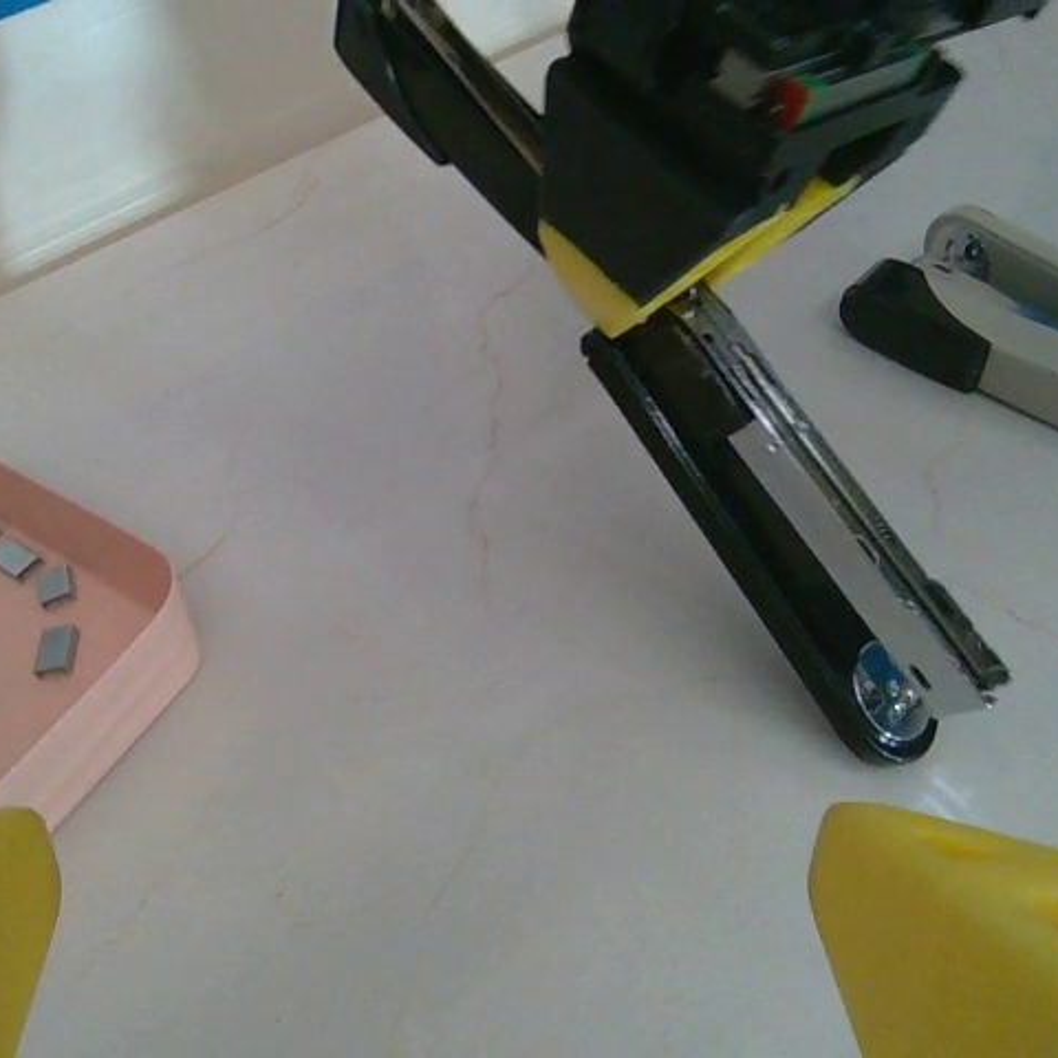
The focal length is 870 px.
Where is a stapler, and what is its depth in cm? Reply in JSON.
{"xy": [997, 314], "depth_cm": 32.6}
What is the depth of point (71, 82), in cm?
49.2
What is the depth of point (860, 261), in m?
0.402
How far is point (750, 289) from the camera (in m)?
0.402
